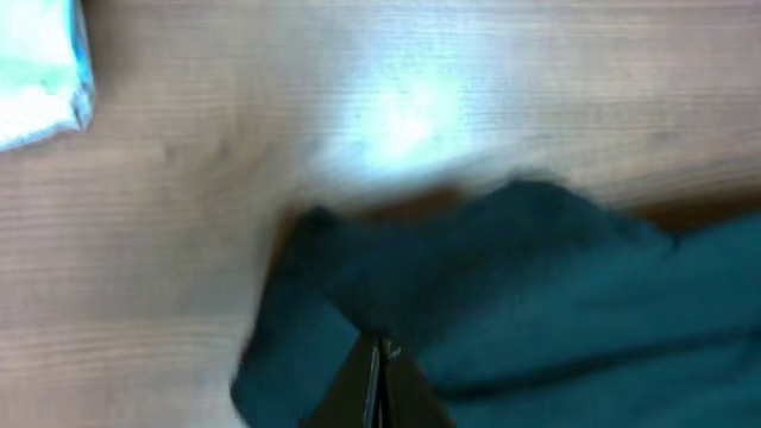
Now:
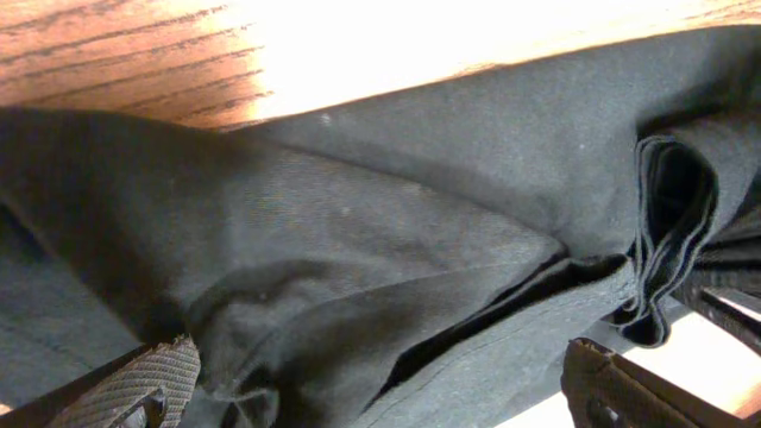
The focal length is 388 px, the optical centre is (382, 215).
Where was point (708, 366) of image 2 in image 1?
out of view
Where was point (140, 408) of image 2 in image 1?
on the gripper
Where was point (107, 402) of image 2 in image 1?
on the gripper
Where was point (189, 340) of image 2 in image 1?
on the gripper
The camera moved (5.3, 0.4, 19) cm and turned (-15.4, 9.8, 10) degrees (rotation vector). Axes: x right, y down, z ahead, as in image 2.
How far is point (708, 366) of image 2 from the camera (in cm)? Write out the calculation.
Same point in image 1: out of view, so can't triangulate
Estimated depth ≈ 29.6 cm
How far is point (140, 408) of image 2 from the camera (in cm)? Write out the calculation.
Same point in image 1: it moves with the camera, so can't triangulate
Estimated depth ≈ 7.6 cm
